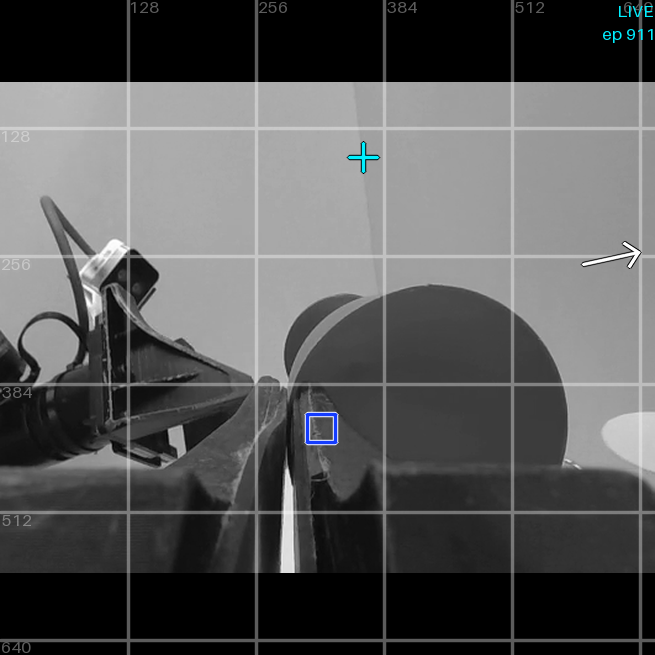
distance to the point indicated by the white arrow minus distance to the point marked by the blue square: 453 millimetres
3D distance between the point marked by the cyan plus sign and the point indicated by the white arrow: 455 millimetres
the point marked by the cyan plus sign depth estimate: 842 millimetres
